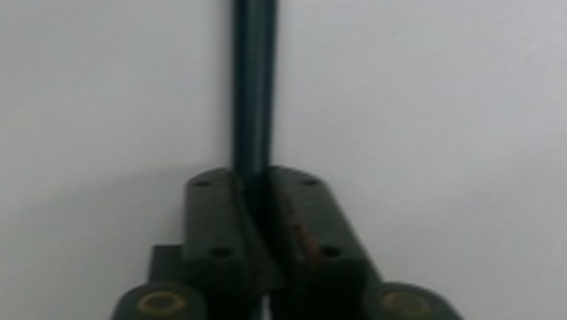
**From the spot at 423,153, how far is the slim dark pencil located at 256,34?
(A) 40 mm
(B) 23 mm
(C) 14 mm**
A

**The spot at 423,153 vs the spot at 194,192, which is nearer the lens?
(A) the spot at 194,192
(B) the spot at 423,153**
A

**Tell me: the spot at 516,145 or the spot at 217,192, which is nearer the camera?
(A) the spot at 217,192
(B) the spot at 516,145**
A

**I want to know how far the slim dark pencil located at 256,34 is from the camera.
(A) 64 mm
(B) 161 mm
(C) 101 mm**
C

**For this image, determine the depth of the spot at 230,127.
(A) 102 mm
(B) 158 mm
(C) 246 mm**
A

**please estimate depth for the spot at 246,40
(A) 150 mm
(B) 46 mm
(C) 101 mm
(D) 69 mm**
C

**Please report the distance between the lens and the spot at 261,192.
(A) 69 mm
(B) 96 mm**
B

